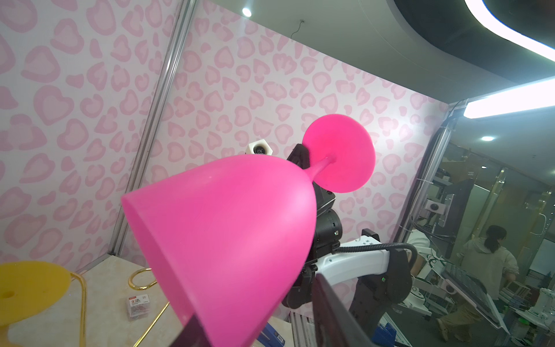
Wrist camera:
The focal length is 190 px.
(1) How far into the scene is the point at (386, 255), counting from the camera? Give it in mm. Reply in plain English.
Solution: Depth: 361mm.
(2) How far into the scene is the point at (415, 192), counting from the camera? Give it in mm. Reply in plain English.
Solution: Depth: 742mm.
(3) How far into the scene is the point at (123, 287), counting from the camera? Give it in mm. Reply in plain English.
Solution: Depth: 602mm.
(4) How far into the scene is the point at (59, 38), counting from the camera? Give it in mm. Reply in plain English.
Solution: Depth: 383mm.
